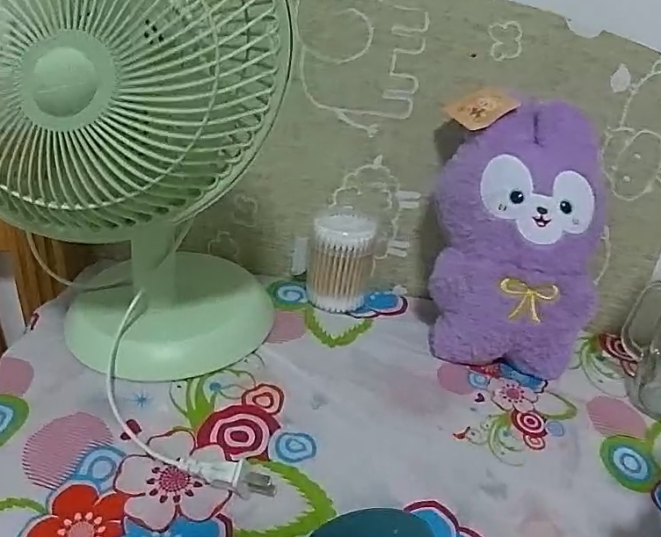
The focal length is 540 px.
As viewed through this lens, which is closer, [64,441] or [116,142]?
[116,142]

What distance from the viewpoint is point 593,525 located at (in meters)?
0.276

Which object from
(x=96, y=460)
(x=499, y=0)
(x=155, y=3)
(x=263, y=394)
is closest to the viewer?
(x=155, y=3)

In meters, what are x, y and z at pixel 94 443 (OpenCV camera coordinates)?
(-0.149, 0.102, 0.300)

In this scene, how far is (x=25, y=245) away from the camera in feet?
1.540

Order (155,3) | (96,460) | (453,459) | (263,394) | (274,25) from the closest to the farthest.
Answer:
(155,3)
(274,25)
(96,460)
(453,459)
(263,394)

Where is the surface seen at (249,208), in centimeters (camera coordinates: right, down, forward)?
(-7.4, -5.6, 49.3)

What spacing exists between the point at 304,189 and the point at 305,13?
0.158 metres

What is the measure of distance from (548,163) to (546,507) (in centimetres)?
25.2

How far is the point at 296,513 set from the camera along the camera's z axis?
0.888 ft

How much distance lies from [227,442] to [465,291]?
0.204 metres

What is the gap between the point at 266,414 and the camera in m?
0.340

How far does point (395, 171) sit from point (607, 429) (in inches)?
10.84

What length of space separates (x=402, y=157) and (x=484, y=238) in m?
0.114

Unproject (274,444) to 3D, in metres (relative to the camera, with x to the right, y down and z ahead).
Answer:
(-0.035, 0.107, 0.317)

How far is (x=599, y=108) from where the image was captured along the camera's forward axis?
41.6cm

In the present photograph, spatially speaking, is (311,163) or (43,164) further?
(311,163)

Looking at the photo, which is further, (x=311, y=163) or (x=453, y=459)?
(x=311, y=163)

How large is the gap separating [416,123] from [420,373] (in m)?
0.209

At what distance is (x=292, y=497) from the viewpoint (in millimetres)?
282

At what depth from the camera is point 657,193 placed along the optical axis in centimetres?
43.9

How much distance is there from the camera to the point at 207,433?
321 mm

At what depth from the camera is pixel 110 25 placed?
0.225m
